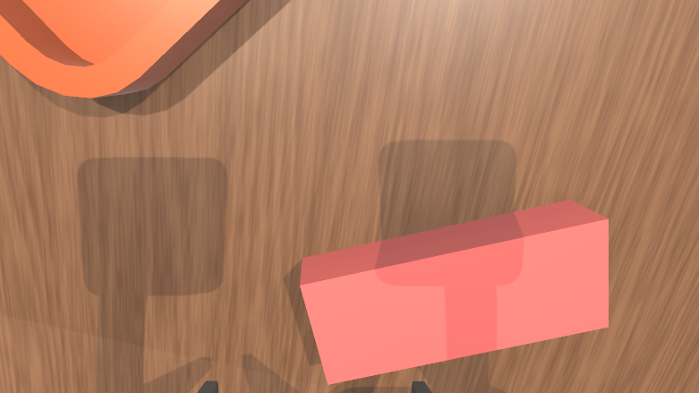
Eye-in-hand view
- Quick check: fingertips to the surface at (377, 4), along the approach axis, how far? Give it in millimeters. Reply in plain English.
- Along the tool axis, the surface at (377, 4) sits beyond the tool tip by 20 millimeters.
- how far to the block from gripper tips in each direction
Give it in millimeters. Reply in plain English.
- My fingers reach the block once I move 45 millimeters right, 31 millimeters up and 4 millimeters forward.
- To center the surface at (377, 4) on the gripper's axis, what sideways and vertical motion is required? Give it in millimeters. Reply in plain English.
- Pointing the fingers straight at the surface at (377, 4) calls for a shift of 19 millimeters right and 114 millimeters up.
- How far left or right of the fingertips is the surface at (9, 336)? Give it in millimeters. Reply in plain English.
- To line the gripper up with the surface at (9, 336), it needs to move 112 millimeters left.
- What's the range from the camera to the surface at (9, 336)? Give it in millimeters. Reply in plain English.
- Seen from the camera, the surface at (9, 336) lies at a depth of 151 millimeters.
- Is the surface at (9, 336) higher or lower than the gripper's aim point in the wrist camera, and by what distance? Give it in millimeters. Reply in plain English.
- In the wrist view, the vertical jog that puts the tool tip in line with the surface at (9, 336) is 5 millimeters up.
